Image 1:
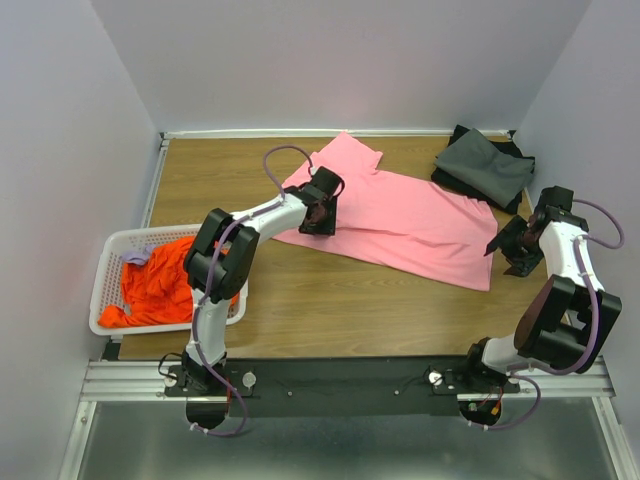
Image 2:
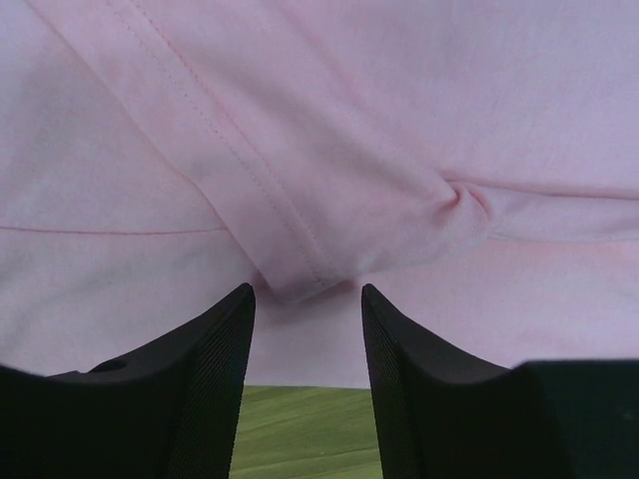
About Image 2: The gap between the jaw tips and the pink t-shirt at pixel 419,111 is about 0.080 metres.
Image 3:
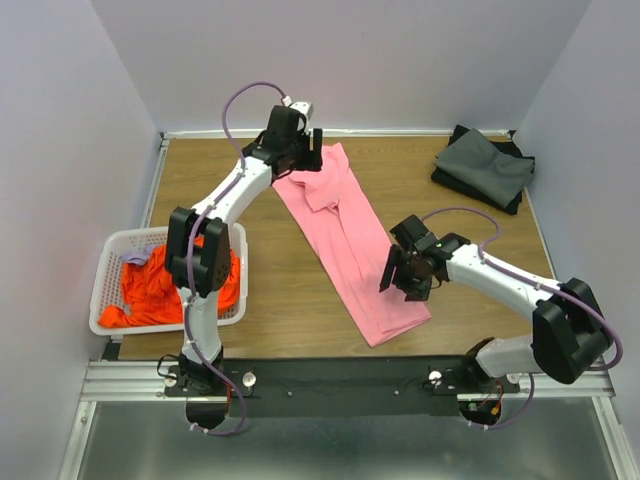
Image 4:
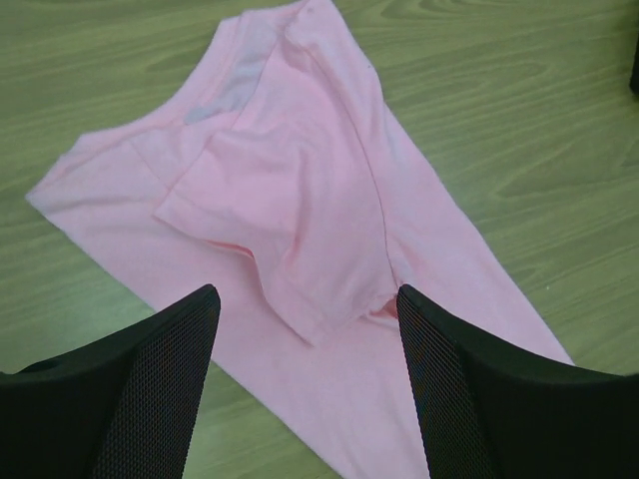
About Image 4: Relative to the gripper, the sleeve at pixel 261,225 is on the left.
